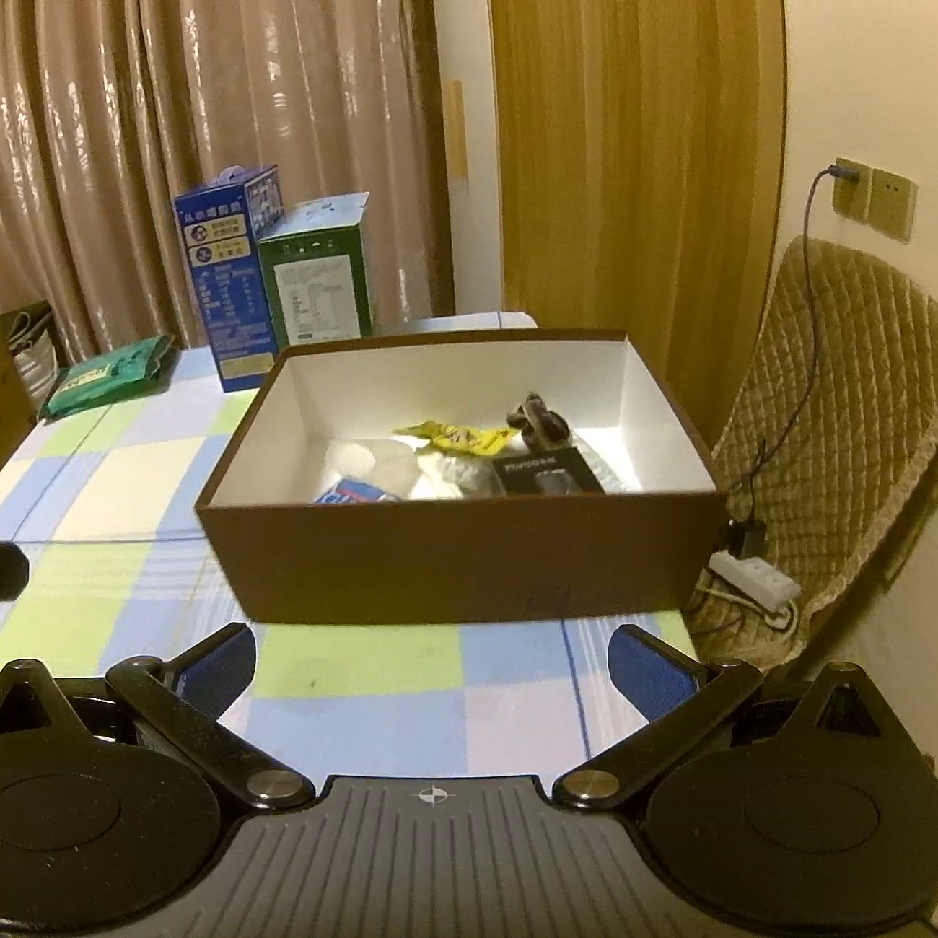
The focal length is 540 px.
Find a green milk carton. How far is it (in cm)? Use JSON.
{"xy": [311, 255], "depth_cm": 58.4}
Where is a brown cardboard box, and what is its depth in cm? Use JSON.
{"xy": [515, 558], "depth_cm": 33.5}
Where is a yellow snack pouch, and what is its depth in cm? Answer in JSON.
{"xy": [452, 438], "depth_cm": 49.3}
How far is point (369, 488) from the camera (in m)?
0.465
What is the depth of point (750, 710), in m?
0.071
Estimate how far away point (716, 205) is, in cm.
67.1
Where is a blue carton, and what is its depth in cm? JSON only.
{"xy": [223, 219], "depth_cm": 54.2}
